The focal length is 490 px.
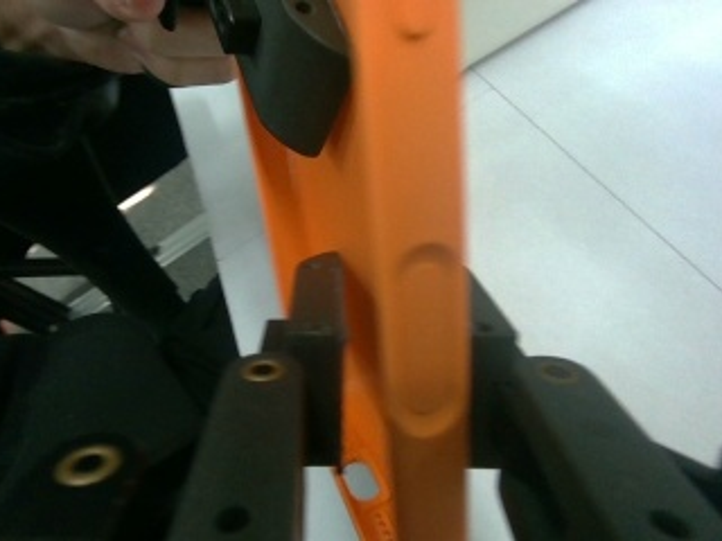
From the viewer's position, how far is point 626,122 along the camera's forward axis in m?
0.248

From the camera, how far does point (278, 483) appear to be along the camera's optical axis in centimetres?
5.2

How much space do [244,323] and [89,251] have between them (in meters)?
0.261

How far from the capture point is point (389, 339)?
71 millimetres

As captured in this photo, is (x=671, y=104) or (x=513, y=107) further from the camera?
(x=513, y=107)

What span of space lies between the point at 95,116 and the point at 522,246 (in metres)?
0.291

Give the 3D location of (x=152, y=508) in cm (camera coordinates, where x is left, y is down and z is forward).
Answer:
(2.6, 2.9, 5.9)

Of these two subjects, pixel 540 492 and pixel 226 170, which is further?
pixel 226 170

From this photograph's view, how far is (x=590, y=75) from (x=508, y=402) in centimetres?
25.4

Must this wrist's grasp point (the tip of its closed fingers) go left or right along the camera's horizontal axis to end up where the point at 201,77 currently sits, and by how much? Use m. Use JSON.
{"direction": "left", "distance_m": 0.060}

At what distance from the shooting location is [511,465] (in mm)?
74

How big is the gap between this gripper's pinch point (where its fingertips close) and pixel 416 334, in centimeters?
4.2

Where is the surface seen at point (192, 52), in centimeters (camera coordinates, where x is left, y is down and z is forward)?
(5.7, -7.3, 16.2)

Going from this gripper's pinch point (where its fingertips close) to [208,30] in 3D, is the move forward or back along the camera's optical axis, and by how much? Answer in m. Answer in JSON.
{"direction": "forward", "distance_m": 0.042}

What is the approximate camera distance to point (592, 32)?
28.4 cm

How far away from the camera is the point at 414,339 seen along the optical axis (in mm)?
71

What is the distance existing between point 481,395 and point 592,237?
6.78 inches

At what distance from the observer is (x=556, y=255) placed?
0.227 metres

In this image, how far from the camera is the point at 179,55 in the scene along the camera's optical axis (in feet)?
0.534

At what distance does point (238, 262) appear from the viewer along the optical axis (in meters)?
0.305

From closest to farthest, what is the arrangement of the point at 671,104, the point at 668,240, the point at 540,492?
1. the point at 540,492
2. the point at 668,240
3. the point at 671,104

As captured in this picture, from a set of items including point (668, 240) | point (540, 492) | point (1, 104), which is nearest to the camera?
point (540, 492)

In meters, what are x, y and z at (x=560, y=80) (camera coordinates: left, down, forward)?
(-0.110, -0.105, 0.276)

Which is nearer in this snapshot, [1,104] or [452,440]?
[452,440]

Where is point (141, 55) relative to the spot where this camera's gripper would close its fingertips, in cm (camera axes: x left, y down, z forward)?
(8.2, -8.5, 6.0)

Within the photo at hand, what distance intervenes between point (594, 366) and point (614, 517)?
165 mm
